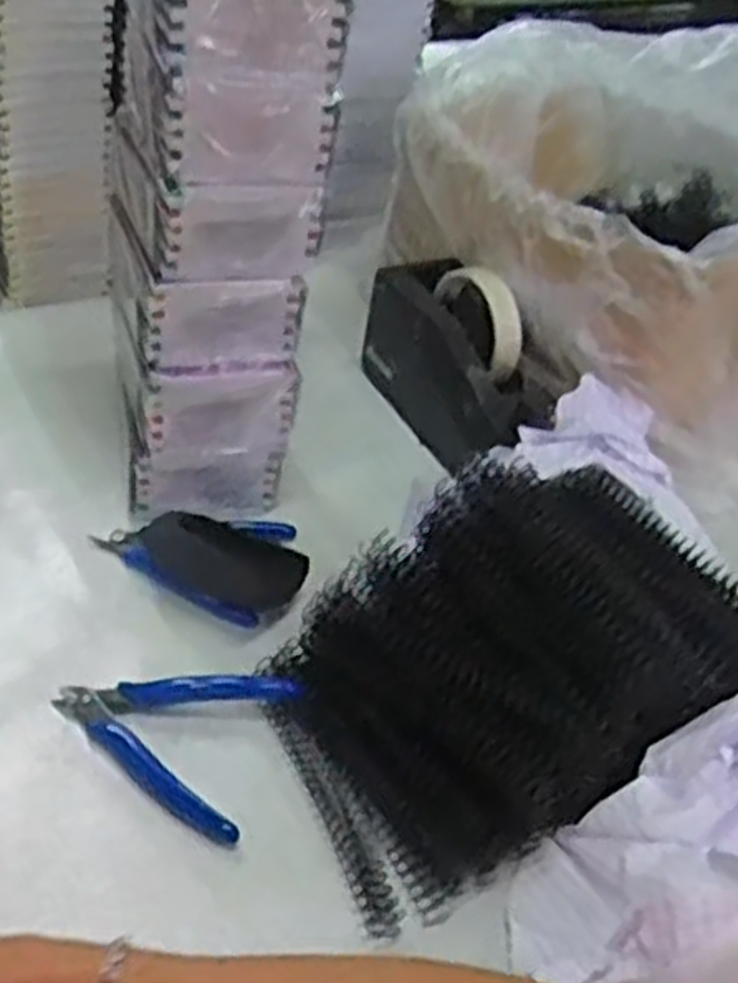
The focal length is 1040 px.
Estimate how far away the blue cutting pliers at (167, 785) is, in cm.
54.3
